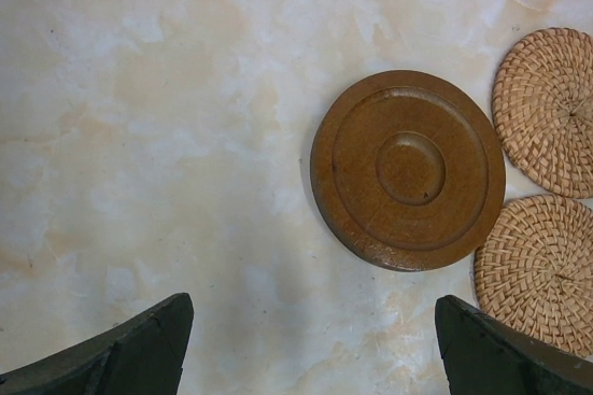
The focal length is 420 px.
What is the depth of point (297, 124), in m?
0.223
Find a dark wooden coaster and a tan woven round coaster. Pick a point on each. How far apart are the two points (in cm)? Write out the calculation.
Dark wooden coaster: at (407, 163), depth ≈ 22.7 cm
Tan woven round coaster: at (567, 107), depth ≈ 25.4 cm
Difference in the image plane ≈ 11.2 cm
Depth difference = 25.4 - 22.7 = 2.7 cm
Total distance = √(difference in the image plane² + depth difference²) = √(11.2² + 2.7²) = 11.5 cm
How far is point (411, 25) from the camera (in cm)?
24.3
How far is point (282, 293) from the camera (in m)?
0.212
